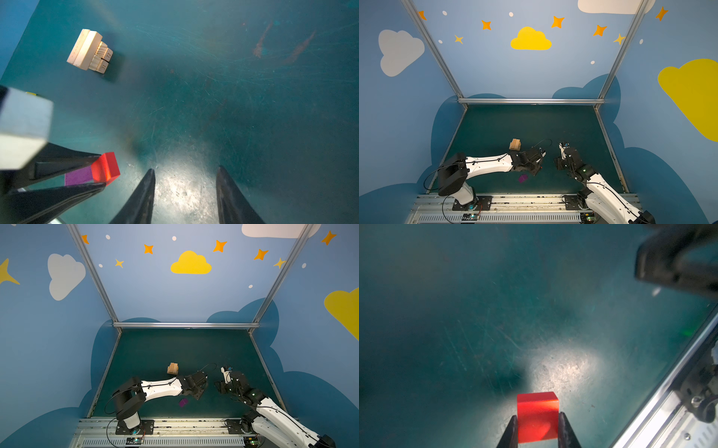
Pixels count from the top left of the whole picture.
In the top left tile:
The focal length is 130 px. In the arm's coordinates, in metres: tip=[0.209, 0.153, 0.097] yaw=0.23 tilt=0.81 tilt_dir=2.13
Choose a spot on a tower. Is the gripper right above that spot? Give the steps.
Tower: at (89, 50)
Spot straight below the gripper: (199, 159)
Gap right in the picture ≈ -0.201 m
Gap up in the picture ≈ 0.185 m
Picture right, in the arm's axes = (cos(yaw), sin(yaw)) = (cos(0.23), sin(0.23)) = (0.974, 0.228)
Picture up, in the arm's axes = (-sin(yaw), cos(yaw)) = (-0.228, 0.974)
Move = gap right · picture right + gap up · picture up = -0.201 · (0.974, 0.228) + 0.185 · (-0.228, 0.974) = (-0.238, 0.134) m
New position = tip + move = (0.209, 0.153) + (-0.238, 0.134) = (-0.029, 0.287) m
Length of the move = √((-0.238)² + 0.134²) = 0.273 m
Lined up (within 0.02 m)? 0.273 ≥ 0.02, so no
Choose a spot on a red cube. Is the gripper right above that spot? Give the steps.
Red cube: at (105, 166)
Spot straight below the gripper: (199, 159)
Gap right in the picture ≈ -0.106 m
Gap up in the picture ≈ -0.005 m
Picture right, in the arm's axes = (cos(yaw), sin(yaw)) = (cos(0.23), sin(0.23)) = (0.974, 0.228)
Picture up, in the arm's axes = (-sin(yaw), cos(yaw)) = (-0.228, 0.974)
Move = gap right · picture right + gap up · picture up = -0.106 · (0.974, 0.228) + (-0.005) · (-0.228, 0.974) = (-0.102, -0.029) m
New position = tip + move = (0.209, 0.153) + (-0.102, -0.029) = (0.107, 0.124) m
Length of the move = √((-0.102)² + (-0.029)²) = 0.106 m
Lined up (within 0.02 m)? 0.106 ≥ 0.02, so no
